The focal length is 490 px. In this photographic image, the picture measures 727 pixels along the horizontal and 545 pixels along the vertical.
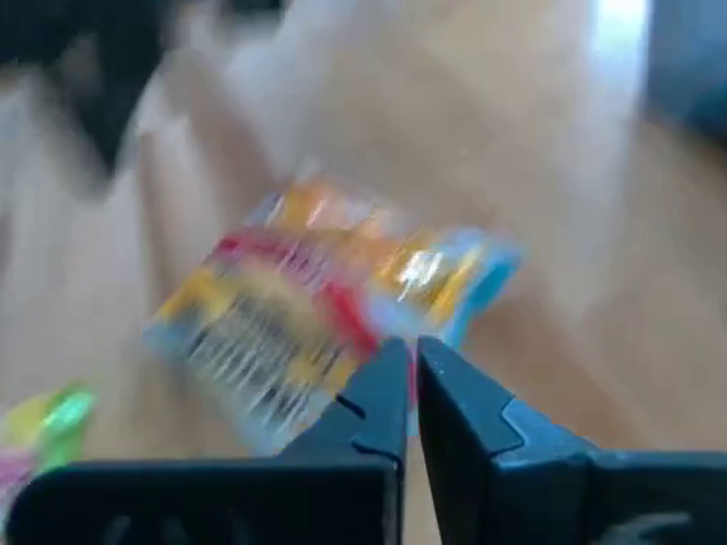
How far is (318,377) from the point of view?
0.176 meters

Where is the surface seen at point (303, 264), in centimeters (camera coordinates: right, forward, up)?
(-2.4, 19.8, 0.3)

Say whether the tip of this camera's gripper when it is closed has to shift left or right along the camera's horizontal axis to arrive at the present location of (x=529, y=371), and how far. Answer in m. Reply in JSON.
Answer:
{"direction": "right", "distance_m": 0.055}

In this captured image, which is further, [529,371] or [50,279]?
[50,279]

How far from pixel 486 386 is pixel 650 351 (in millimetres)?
143

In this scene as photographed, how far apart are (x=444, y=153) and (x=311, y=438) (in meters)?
0.237

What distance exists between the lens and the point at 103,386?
236mm

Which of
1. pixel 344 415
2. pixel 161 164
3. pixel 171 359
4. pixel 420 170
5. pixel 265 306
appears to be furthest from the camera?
pixel 161 164

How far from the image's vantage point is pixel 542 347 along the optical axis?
200mm

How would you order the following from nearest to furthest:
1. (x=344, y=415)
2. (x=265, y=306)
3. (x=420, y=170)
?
(x=344, y=415), (x=265, y=306), (x=420, y=170)

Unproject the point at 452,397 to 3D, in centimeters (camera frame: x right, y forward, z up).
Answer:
(1.4, 7.5, -1.9)

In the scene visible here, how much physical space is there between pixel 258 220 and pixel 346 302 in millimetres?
64

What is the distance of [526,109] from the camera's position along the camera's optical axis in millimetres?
282

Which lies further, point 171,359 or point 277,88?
point 277,88

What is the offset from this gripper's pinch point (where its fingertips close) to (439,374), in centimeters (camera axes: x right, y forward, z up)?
(0.2, -2.5, 0.2)

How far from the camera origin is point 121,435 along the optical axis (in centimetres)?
21.9

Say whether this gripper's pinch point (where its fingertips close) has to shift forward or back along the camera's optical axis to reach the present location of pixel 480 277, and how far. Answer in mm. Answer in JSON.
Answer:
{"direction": "forward", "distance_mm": 75}

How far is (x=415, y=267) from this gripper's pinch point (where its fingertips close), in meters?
0.082

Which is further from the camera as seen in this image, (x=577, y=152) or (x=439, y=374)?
(x=577, y=152)

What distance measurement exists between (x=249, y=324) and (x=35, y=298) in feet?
0.558

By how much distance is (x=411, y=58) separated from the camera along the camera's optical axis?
33.8 centimetres

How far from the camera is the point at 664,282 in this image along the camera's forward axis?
0.204 m

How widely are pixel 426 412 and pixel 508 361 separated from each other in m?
0.121

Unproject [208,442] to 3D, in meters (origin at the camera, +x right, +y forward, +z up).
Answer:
(-0.066, 0.208, -0.072)

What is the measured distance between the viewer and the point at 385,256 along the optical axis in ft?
0.633

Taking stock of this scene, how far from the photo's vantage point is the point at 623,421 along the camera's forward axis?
17.7cm

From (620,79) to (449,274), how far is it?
0.187m
